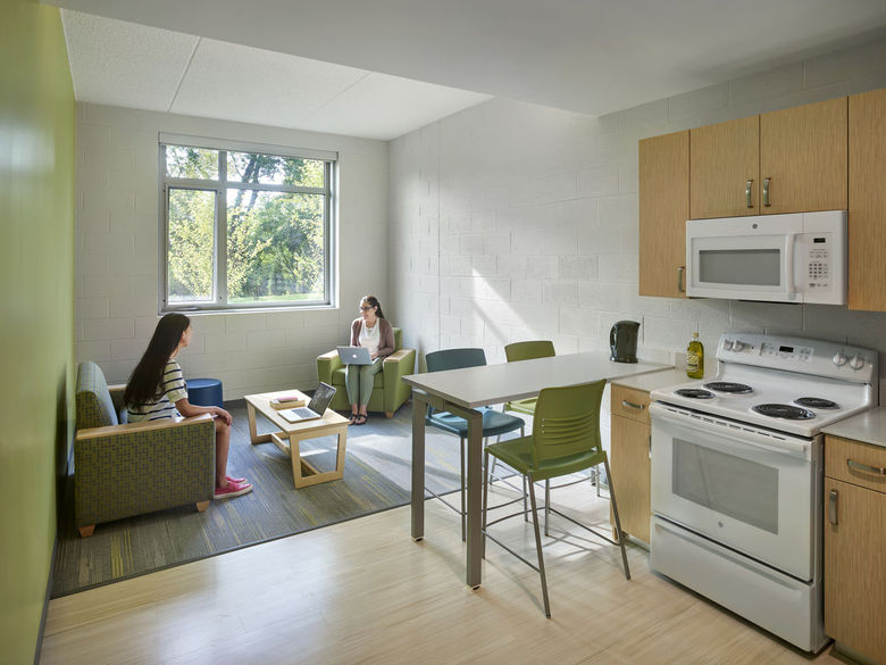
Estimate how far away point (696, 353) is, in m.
2.973
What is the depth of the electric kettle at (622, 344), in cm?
333.0
